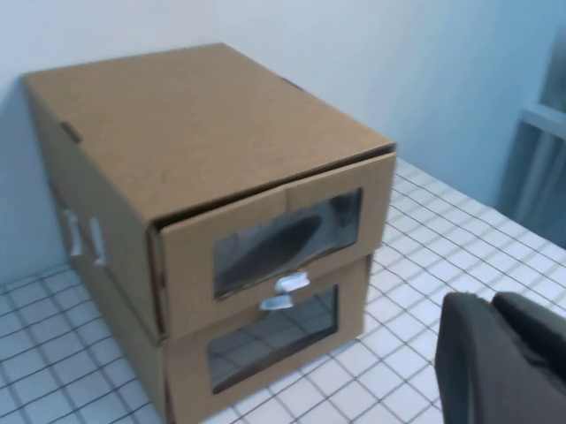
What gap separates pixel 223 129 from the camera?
512 mm

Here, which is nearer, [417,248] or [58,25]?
[58,25]

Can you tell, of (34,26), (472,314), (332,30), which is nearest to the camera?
(472,314)

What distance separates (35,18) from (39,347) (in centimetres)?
36.9

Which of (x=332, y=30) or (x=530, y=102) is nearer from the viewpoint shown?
(x=332, y=30)

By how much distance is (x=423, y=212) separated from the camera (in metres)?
0.894

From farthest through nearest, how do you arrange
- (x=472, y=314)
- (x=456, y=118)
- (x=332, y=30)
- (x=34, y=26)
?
1. (x=456, y=118)
2. (x=332, y=30)
3. (x=34, y=26)
4. (x=472, y=314)

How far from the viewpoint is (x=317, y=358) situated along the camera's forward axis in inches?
24.90

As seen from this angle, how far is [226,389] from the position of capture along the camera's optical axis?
558 millimetres

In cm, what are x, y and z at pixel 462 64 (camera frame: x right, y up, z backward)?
(34.0, 29.4, -104.2)

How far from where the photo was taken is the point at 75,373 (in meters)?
0.605

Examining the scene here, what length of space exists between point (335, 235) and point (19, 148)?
391mm

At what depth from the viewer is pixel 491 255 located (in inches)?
31.71

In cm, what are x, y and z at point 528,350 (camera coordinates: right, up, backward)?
(4.1, -2.3, -9.3)

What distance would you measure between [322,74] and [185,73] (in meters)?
0.289

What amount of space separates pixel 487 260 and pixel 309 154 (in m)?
0.437

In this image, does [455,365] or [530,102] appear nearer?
[455,365]

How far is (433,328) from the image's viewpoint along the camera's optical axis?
2.238ft

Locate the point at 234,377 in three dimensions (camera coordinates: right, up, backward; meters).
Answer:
(-0.052, -0.168, -0.564)

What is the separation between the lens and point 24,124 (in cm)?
62.2

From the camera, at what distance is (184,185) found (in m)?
0.431

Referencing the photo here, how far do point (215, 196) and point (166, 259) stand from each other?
2.39 inches

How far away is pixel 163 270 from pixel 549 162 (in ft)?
3.903
